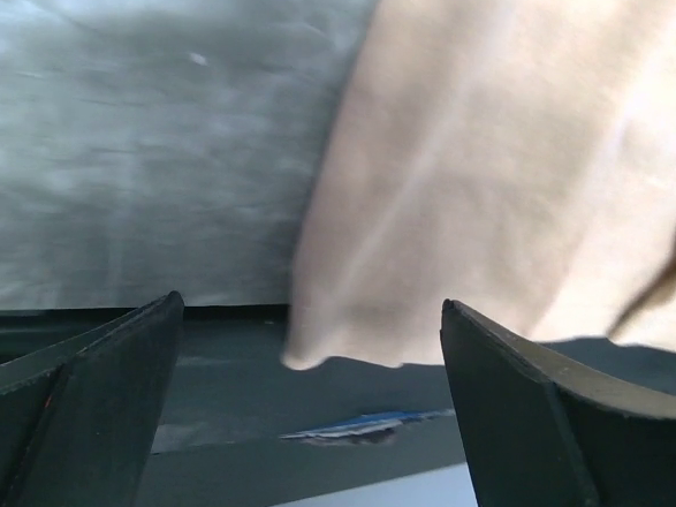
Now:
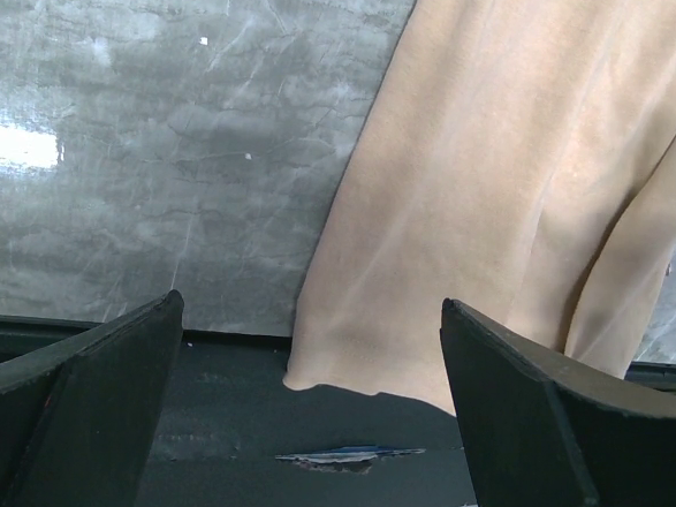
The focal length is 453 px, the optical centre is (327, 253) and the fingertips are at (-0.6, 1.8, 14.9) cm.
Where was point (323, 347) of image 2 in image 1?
[330, 321]
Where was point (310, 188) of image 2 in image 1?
[298, 103]
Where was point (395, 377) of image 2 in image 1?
[423, 345]
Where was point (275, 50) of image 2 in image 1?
out of view
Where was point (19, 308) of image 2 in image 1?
out of view
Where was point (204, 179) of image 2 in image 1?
[134, 99]
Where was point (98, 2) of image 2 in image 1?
out of view
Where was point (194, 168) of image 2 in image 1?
[115, 84]
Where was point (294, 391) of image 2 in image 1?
[297, 370]
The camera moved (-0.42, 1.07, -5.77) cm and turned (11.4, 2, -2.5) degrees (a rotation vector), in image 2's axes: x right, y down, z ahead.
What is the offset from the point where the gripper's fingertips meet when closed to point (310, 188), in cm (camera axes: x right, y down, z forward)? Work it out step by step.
In image 1: (298, 103)
Lens distortion: small
With the camera's turn undone = (298, 103) rotated by (-11.4, -2, 2.5) degrees = (288, 196)
Shift in x = 288 - 310 = -22 px
Pixels from centre = 288 - 327 = -39 px
Depth = (focal length · move right - pixels from centre · move ahead) / shift = (453 · (-0.42) - (-39) · (-5.77)) / (-22) = (-190.26 - 225.03) / (-22) = -415.29 / (-22) = 18.9 cm
Right of the camera = (x - centre x) · depth / focal length = (310 - 327) · 18.9 / 453 = -0.7 cm
Down from the camera = (y - centre y) · depth / focal length = (188 - 253) · 18.9 / 453 = -2.7 cm
From the fingertips = (right, down, depth) - fingertips = (-0.7, -2.7, 18.9) - (-0.6, 1.8, 14.9) = (-0.1, -4.5, 4.0) cm
Between the fingers? no
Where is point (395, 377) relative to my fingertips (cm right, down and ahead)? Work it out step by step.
In image 1: (423, 345)
Lens distortion: small
With the camera's turn undone = (423, 345) rotated by (-11.4, -2, 2.5) degrees = (406, 447)
Shift in y = 447 - 377 = 70 px
Pixels from centre = 447 - 253 = 194 px
Depth = (focal length · move down - pixels from centre · move ahead) / shift = (453 · 1.07 - 194 · (-5.77)) / 70 = (484.71 - (-1119.38)) / 70 = 1604.09 / 70 = 22.9 cm
Right of the camera = (x - centre x) · depth / focal length = (395 - 327) · 22.9 / 453 = 3.4 cm
Down from the camera = (y - centre y) · depth / focal length = (377 - 253) · 22.9 / 453 = 6.3 cm
From the fingertips = (right, down, depth) - fingertips = (3.4, 6.3, 22.9) - (-0.6, 1.8, 14.9) = (4.0, 4.5, 8.0) cm
Between the fingers? no
